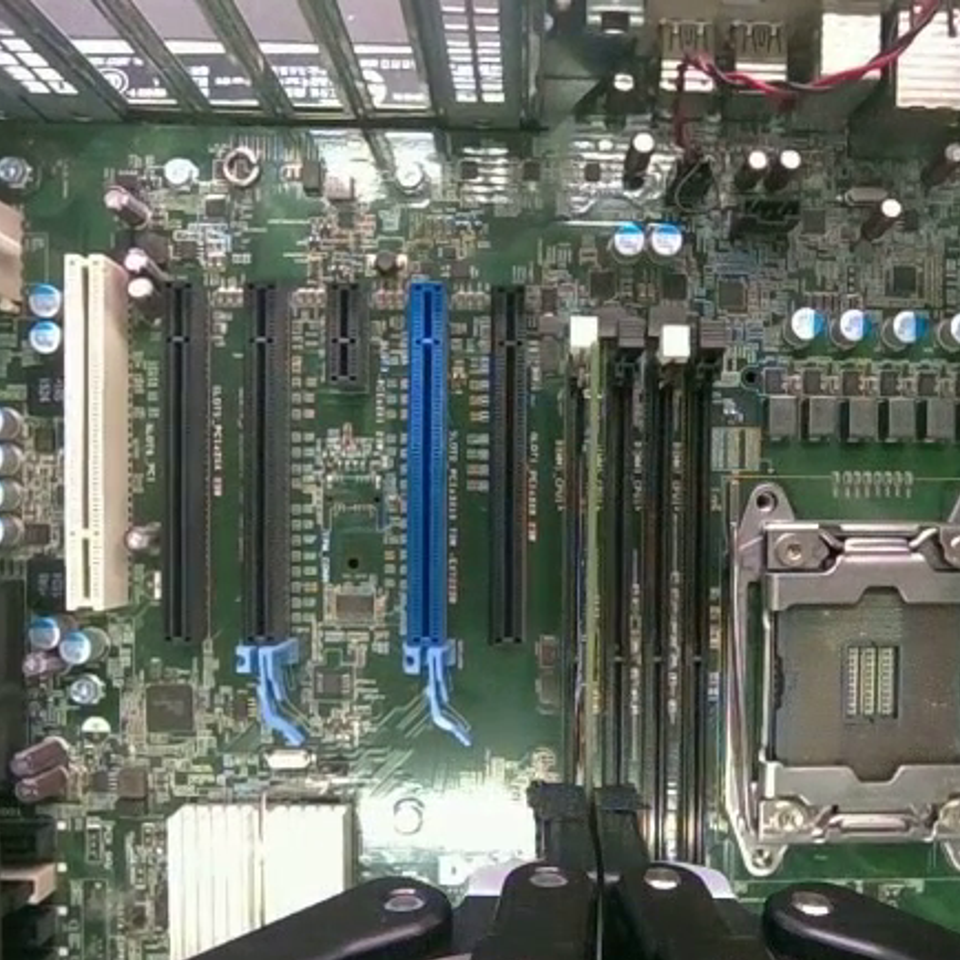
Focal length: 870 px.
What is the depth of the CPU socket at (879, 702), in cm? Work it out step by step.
Physical span ≈ 8.3 cm
Edges: (879, 523), (879, 839)
Apparent span = 839 − 523 = 316 px
Depth = focal length × physical span ÷ apparent span = 870 × 8.3 ÷ 316 = 22.9 cm
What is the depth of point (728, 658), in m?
0.229
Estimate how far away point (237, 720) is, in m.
0.226
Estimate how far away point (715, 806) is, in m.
0.231
